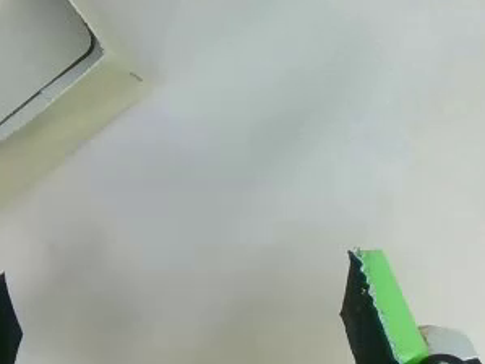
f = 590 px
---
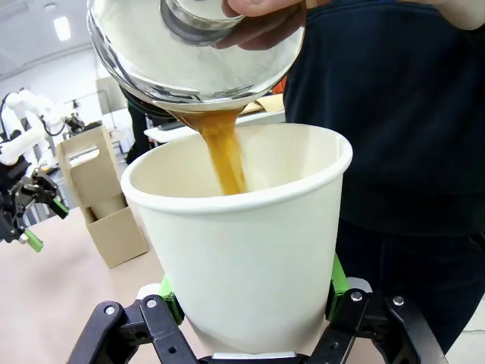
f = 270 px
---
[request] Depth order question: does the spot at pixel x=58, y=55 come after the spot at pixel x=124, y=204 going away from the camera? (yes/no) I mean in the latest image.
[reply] Yes
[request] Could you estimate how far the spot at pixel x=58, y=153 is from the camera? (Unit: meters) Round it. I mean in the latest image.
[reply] 0.40
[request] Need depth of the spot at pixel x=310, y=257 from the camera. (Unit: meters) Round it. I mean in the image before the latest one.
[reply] 0.24
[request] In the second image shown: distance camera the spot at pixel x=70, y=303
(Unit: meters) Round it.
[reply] 0.35
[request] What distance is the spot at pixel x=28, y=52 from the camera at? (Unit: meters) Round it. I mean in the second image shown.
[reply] 3.43
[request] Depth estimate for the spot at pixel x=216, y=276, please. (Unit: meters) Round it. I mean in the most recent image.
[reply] 0.08
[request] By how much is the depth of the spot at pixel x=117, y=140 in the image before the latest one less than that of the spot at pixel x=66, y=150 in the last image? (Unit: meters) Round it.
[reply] 0.18
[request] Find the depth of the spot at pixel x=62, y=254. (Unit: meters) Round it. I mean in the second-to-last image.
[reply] 0.24
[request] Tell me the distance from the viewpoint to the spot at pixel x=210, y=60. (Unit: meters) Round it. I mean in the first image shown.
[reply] 0.24
